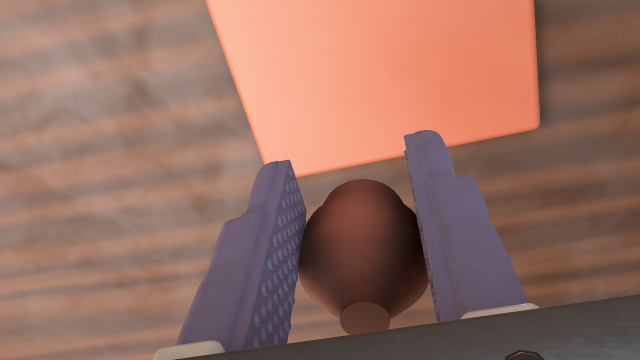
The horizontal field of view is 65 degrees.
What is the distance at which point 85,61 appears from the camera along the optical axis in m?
0.246

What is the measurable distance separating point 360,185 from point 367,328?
1.72 inches

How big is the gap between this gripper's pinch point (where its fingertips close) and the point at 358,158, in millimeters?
104

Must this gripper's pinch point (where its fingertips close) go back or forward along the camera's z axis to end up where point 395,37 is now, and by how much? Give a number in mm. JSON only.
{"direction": "forward", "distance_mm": 71}

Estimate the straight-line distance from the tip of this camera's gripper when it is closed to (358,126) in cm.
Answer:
9.7

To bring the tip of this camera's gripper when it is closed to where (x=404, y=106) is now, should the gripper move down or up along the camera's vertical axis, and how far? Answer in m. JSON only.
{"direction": "up", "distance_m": 0.034}

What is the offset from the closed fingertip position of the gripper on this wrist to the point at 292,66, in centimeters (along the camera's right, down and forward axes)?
(-2.3, -5.1, 8.1)

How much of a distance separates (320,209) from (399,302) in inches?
1.30

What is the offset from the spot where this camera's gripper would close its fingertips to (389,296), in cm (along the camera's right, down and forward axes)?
(0.7, 3.0, -3.2)

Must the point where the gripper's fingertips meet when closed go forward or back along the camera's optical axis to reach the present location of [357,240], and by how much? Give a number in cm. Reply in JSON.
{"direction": "back", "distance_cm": 2.8}

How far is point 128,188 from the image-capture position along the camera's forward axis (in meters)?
0.282

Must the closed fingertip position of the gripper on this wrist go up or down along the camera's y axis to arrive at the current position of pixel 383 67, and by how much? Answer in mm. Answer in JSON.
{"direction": "up", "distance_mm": 50}

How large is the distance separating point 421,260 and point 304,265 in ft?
0.100

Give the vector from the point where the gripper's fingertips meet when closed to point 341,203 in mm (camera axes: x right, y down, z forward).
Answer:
(-4, 8, -19)

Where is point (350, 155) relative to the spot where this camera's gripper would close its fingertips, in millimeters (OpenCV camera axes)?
(6, -11, 102)

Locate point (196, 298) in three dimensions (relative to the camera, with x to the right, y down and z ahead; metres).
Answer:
(-0.025, 0.024, 0.102)

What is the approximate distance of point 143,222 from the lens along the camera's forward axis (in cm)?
29.3

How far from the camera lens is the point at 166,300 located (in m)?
0.323

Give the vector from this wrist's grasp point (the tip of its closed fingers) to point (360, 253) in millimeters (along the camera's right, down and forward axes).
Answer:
(0, 20, -30)

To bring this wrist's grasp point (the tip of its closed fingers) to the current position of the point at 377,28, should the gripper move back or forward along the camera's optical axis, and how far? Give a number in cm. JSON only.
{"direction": "forward", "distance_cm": 6.9}
